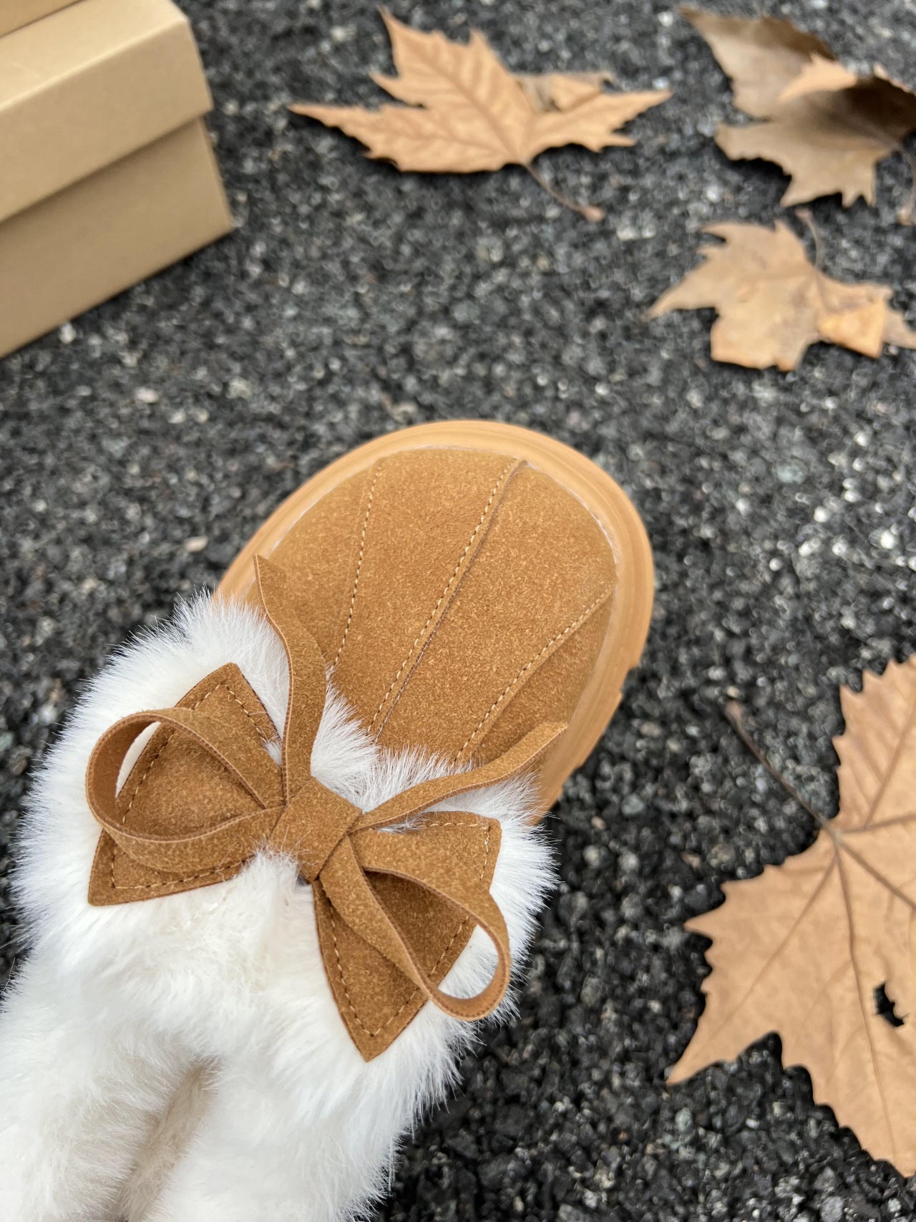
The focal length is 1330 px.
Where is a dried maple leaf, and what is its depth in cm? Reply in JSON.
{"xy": [480, 109], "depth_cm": 49.1}
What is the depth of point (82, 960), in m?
0.278
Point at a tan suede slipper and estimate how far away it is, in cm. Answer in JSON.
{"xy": [419, 661], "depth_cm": 32.7}
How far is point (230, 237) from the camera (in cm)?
48.1
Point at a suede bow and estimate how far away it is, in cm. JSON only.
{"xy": [310, 822], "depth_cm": 28.8}
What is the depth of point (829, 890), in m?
0.377
